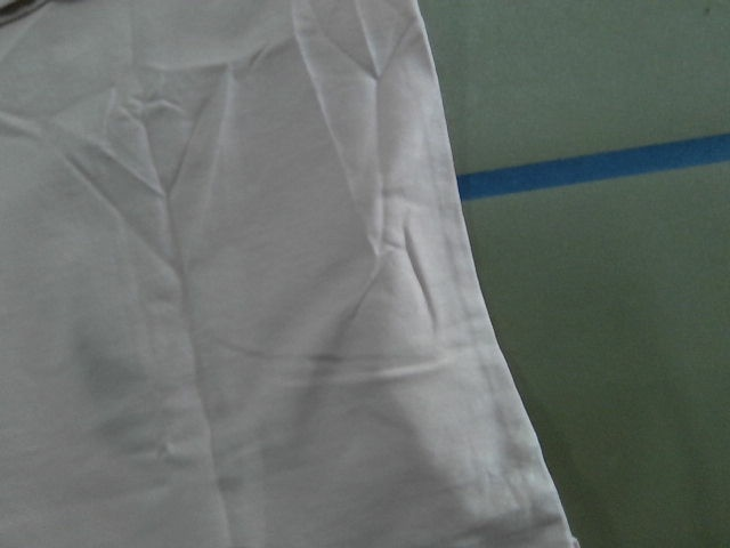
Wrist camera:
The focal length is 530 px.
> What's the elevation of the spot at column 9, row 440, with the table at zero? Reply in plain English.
The spot at column 9, row 440 is 0.0 inches above the table.
